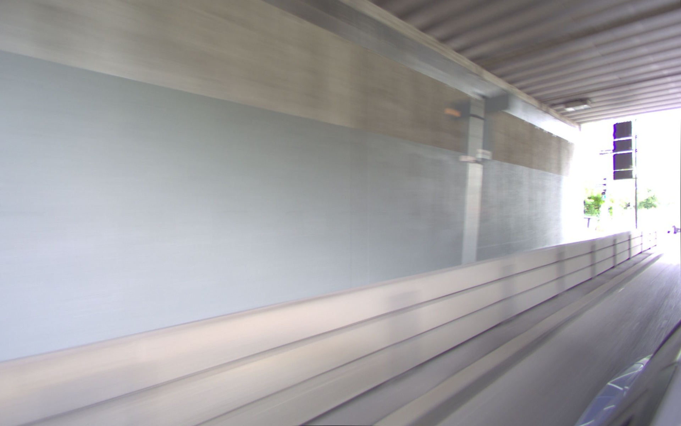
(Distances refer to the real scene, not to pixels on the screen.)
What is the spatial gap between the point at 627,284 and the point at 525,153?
4769 mm

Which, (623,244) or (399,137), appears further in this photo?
(623,244)

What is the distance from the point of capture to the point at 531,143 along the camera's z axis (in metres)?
11.0

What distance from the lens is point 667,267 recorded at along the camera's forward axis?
918cm

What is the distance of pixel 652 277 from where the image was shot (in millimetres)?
7876

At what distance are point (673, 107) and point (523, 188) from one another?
737 cm

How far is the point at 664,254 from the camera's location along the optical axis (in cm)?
1131

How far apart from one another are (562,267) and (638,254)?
7612 mm

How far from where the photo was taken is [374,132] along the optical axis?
6.09 metres

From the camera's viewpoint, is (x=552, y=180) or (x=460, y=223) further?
(x=552, y=180)

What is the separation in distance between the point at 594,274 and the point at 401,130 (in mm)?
4700

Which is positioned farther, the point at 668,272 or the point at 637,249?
the point at 637,249

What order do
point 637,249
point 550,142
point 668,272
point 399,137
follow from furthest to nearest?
point 550,142
point 637,249
point 668,272
point 399,137

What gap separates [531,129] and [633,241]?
409 centimetres

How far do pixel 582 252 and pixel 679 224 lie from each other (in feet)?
101

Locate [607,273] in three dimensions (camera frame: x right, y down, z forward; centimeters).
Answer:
(573, 131, 744)

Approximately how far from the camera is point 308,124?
5.15m

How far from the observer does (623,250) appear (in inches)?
346

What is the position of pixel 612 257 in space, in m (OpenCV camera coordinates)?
(6.31, 1.07, 8.04)

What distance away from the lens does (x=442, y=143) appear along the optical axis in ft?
24.8

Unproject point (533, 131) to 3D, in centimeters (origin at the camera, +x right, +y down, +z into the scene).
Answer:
(625, -234, 1113)

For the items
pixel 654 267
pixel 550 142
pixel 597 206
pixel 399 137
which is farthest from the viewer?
pixel 597 206

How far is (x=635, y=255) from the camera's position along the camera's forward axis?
10.2m
